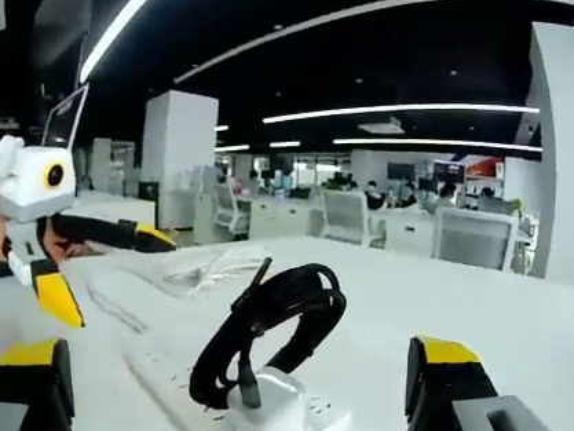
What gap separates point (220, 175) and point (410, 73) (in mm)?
3029

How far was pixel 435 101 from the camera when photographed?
392.8 centimetres

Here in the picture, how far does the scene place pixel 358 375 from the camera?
0.263m

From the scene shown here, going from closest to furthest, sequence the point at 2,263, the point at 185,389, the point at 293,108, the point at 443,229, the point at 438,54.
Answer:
the point at 185,389 < the point at 2,263 < the point at 443,229 < the point at 438,54 < the point at 293,108

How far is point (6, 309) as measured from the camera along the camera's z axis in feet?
0.818

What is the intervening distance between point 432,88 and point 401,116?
1227 mm

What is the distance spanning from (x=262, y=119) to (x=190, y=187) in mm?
1797

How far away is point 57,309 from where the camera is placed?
5.86 inches

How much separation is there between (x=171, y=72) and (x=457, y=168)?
4.752m

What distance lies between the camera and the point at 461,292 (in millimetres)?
517

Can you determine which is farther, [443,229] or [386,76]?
[386,76]

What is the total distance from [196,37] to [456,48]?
118.53 inches

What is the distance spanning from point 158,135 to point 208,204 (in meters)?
1.697

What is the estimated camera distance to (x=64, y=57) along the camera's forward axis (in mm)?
550

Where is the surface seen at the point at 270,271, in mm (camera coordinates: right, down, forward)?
(-34, 121, 617)

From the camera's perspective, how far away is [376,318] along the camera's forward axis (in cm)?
40.6

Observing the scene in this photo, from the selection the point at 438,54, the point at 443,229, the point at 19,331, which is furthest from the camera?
the point at 438,54

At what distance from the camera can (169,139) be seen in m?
4.285

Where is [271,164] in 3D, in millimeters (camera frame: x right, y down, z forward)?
(-259, -904, 5136)

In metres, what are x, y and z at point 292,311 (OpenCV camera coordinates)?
(0.003, 0.044, 0.130)

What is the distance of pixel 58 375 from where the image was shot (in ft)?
0.202

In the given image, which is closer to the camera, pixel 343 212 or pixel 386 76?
pixel 343 212

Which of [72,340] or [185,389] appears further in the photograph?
[72,340]
